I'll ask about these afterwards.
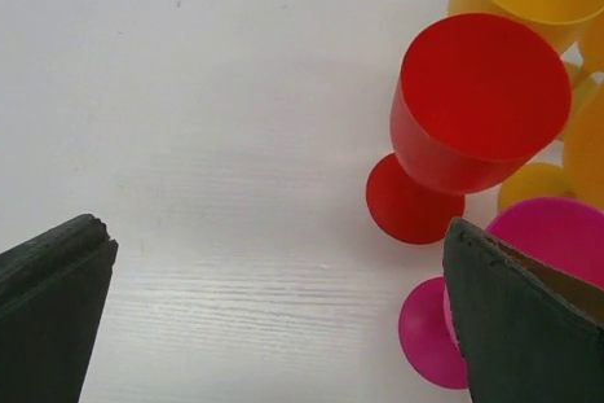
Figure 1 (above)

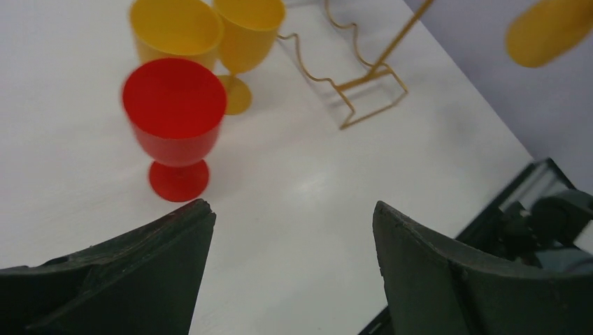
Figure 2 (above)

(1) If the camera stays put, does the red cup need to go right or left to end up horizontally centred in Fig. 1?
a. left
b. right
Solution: a. left
